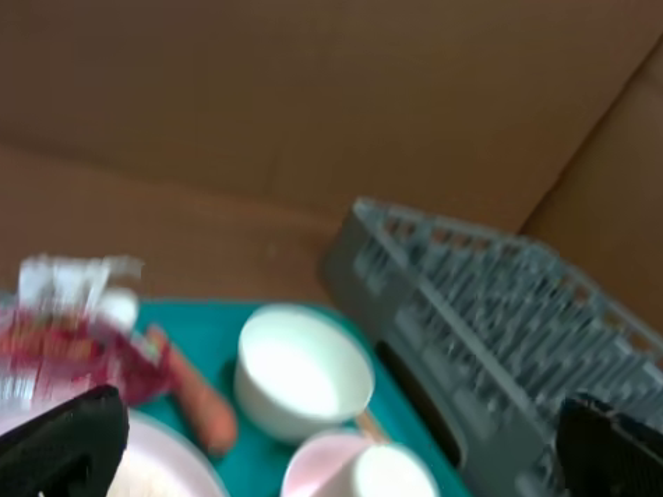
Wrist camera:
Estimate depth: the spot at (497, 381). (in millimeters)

around 389 millimeters

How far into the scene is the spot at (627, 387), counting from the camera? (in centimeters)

around 68.7 centimeters

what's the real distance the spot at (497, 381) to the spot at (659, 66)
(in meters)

around 0.807 meters

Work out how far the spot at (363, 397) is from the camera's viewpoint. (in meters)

around 0.375 meters

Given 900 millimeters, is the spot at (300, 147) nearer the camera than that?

yes

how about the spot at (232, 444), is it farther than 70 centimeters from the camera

no

